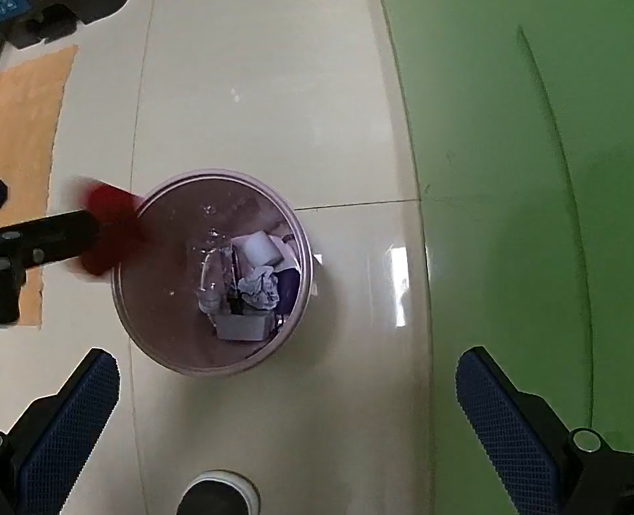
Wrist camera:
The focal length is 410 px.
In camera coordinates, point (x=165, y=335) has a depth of four hundred forty-four millimetres.
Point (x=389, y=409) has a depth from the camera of five hundred fifty-three millimetres.
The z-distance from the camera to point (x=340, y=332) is five hundred seventy-four millimetres.
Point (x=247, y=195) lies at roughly four hundred fifty millimetres from the camera.
